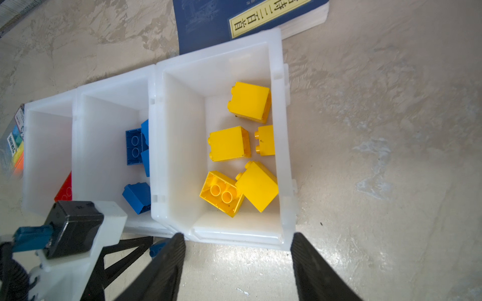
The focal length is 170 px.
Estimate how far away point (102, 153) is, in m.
0.22
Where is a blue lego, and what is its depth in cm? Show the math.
Location: (136, 193)
Opposite edges: (135, 184), (138, 214)
Span in pixels = sqrt((138 - 135)^2 + (214 - 184)^2) = 30 px
Actual span ≈ 4.1 cm
Distance from the camera = focal length * actual span / span in pixels = 170 * 4.1 / 30 = 23.2 cm
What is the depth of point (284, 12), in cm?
18.9
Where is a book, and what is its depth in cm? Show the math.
Location: (211, 22)
Opposite edges: (177, 27), (311, 27)
Span in pixels = 311 - 177 = 134 px
Actual span ≈ 18.3 cm
Distance from the camera = focal length * actual span / span in pixels = 170 * 18.3 / 134 = 23.2 cm
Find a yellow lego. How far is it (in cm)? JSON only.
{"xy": [250, 103], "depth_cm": 18.5}
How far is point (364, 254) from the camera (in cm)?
17.2
